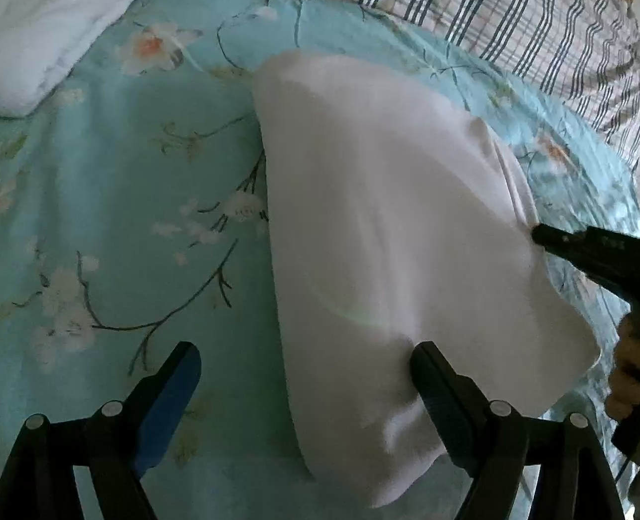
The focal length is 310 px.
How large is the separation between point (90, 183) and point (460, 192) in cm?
24.4

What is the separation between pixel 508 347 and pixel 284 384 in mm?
131

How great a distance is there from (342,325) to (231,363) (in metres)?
0.064

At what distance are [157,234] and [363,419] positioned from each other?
0.471 feet

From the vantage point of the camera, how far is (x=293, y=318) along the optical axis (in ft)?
0.389

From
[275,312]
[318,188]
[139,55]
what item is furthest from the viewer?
[139,55]

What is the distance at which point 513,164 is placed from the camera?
254 millimetres

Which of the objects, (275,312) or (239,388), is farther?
(275,312)

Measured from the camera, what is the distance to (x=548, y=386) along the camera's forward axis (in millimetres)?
148

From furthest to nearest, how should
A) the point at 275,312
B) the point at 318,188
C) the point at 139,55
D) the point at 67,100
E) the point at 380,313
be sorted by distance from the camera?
the point at 139,55 → the point at 67,100 → the point at 275,312 → the point at 318,188 → the point at 380,313

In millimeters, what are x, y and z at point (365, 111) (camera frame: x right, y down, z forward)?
(27, -85, 161)

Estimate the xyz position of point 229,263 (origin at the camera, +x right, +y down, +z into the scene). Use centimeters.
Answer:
(-4.9, 0.2, 16.3)

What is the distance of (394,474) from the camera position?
0.277ft

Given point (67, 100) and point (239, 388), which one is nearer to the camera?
point (239, 388)

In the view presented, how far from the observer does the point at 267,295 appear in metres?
0.161

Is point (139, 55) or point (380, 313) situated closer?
point (380, 313)

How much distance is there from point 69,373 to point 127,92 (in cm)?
23.7

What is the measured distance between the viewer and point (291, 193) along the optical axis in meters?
0.137

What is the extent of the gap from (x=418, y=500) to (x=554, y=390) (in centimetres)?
11.4

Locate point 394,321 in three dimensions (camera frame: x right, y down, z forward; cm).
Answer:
(2.8, 2.3, 11.2)

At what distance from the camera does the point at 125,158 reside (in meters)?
0.175

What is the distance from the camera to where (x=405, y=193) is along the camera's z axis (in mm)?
152

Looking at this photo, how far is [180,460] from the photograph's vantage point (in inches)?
4.13
